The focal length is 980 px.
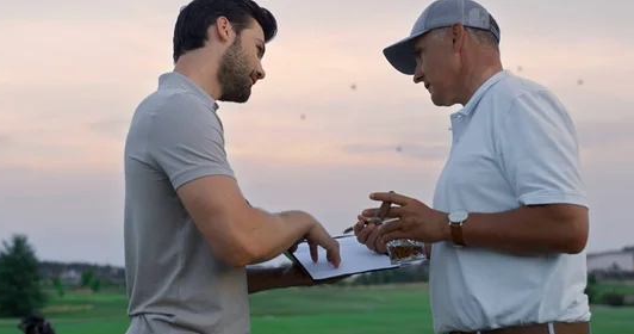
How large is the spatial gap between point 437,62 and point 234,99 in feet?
2.62

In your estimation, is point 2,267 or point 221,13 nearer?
point 221,13

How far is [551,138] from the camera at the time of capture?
10.5 ft

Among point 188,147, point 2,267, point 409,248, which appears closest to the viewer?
point 188,147

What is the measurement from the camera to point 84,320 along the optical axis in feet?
70.7

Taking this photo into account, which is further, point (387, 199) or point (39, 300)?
point (39, 300)

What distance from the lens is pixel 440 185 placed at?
11.4 feet

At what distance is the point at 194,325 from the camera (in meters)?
3.06

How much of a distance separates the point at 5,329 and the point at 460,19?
18.3 meters

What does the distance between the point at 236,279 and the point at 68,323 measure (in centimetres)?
1861

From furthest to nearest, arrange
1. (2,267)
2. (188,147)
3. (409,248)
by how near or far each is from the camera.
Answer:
(2,267) > (409,248) > (188,147)

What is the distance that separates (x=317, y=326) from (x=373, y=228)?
19027mm

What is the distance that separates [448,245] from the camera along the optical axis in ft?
11.2

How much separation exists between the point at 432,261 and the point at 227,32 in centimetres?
110

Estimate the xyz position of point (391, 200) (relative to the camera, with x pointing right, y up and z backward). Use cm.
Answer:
(26, -12, -335)

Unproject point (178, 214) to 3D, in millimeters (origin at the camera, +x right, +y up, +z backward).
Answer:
(-443, -150, -3118)

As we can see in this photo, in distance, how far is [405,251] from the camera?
3.64 metres

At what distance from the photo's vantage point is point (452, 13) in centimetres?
359

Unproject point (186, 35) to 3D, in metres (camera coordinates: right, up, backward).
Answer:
(-0.45, 0.45, -3.35)

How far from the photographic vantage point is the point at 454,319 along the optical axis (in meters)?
3.38

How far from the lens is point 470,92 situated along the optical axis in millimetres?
3619

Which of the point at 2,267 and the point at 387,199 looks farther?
the point at 2,267

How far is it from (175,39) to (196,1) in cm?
15
